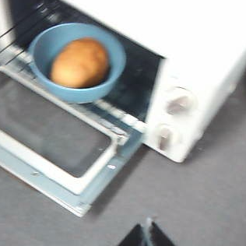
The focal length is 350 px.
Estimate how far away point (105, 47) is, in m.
0.48
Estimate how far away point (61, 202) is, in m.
0.45
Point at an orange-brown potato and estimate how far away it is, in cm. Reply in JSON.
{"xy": [81, 63], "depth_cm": 44.3}
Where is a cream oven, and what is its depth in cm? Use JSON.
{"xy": [183, 36], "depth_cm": 40.5}
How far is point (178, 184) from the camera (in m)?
0.54
